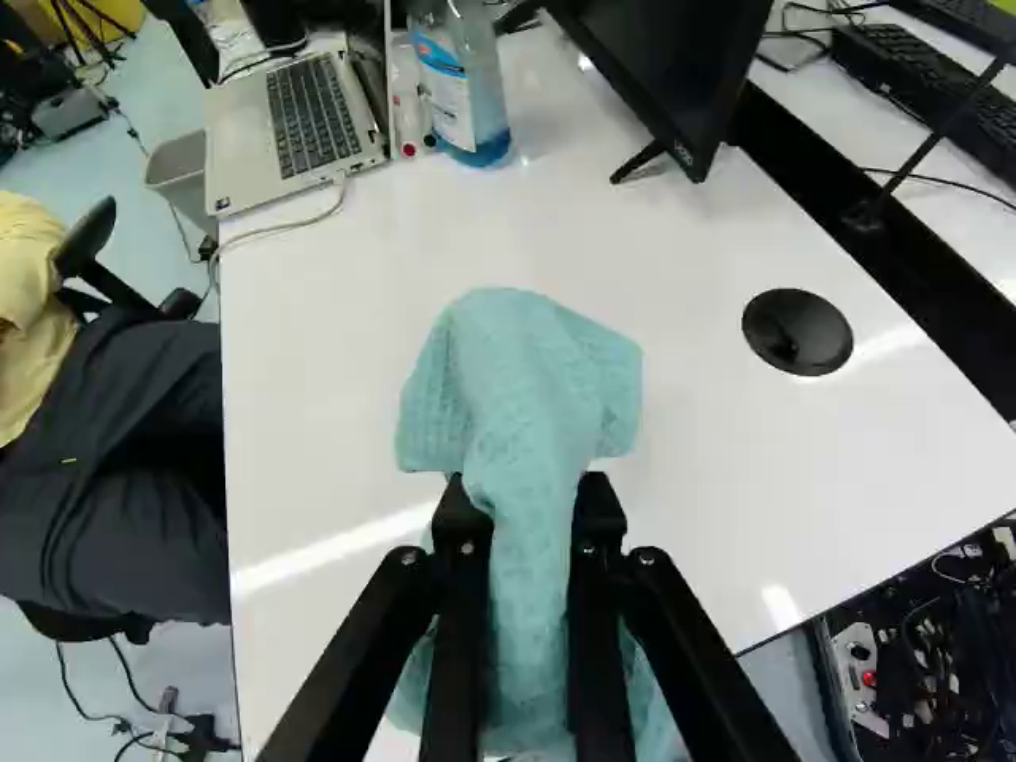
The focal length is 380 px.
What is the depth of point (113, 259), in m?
1.60
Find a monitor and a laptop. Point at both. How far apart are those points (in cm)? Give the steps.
Monitor: pixel (665, 65), depth ≈ 34.0 cm
Laptop: pixel (302, 119), depth ≈ 50.5 cm
Gap across the image ≈ 43.5 cm
Depth gap = 50.5 − 34.0 = 16.5 cm
Total distance = √(gap across the image² + depth gap²) = √(43.5² + 16.5²) = 46.5 cm
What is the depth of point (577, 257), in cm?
38.3
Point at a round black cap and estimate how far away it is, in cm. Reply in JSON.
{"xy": [797, 332], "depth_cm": 32.6}
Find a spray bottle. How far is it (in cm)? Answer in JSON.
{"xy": [461, 89], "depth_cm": 37.6}
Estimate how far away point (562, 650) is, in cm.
10.1
